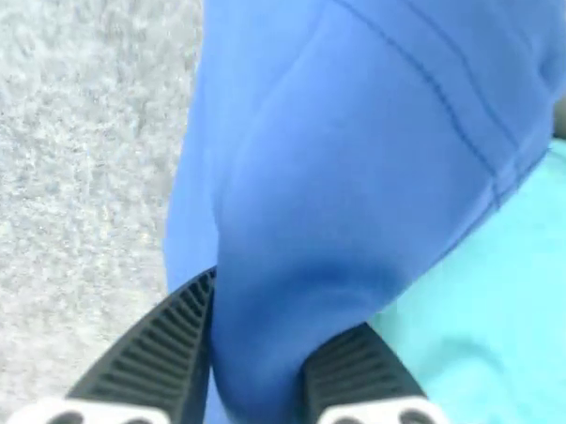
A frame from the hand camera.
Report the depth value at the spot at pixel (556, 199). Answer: roughly 19.2cm
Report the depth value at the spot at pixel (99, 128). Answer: roughly 22.9cm
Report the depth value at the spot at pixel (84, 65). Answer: roughly 22.2cm
